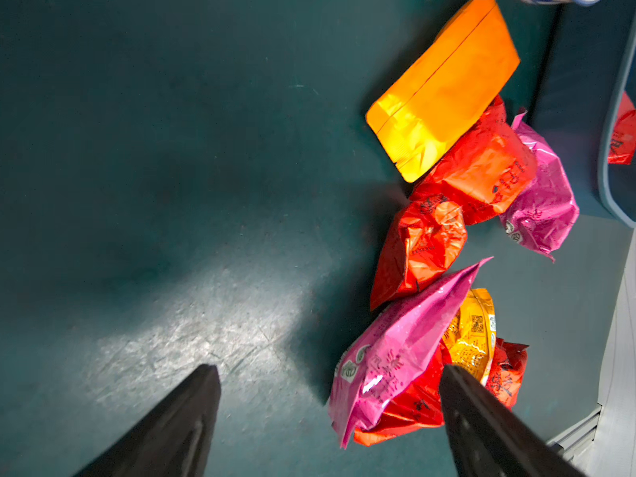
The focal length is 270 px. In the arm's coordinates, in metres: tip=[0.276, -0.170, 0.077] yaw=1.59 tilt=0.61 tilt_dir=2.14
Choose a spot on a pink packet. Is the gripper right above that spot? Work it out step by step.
Pink packet: at (386, 358)
Where the gripper would land: (271, 309)
Gap right in the picture ~ 0.051 m
Gap up in the picture ~ -0.023 m
Picture right, in the arm's axes = (cos(yaw), sin(yaw)) = (cos(1.59), sin(1.59)) = (-0.019, 1.000)
Picture up, in the arm's axes = (-sin(yaw), cos(yaw)) = (-1.000, -0.019)
Move = gap right * picture right + gap up * picture up = 0.051 * (-0.019, 1.000) + (-0.023) * (-1.000, -0.019) = (0.022, 0.051) m
Target = tip + move = (0.276, -0.170) + (0.022, 0.051) = (0.298, -0.119) m
Length of the move = sqrt(0.022**2 + 0.051**2) = 0.056 m
Lined up (within 0.02 m)? 0.056 >= 0.02, so no
